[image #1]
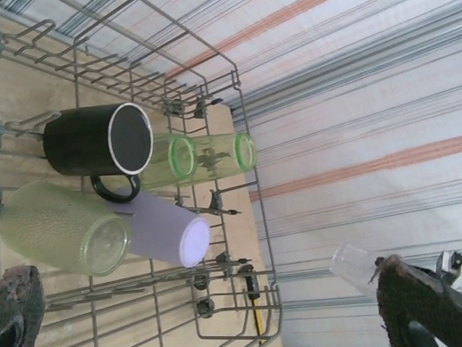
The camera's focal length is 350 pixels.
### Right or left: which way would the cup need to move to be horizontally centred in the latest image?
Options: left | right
right

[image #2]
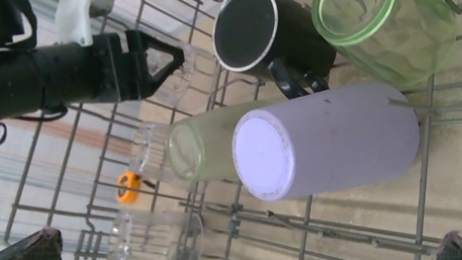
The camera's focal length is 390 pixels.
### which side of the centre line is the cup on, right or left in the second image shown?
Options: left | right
right

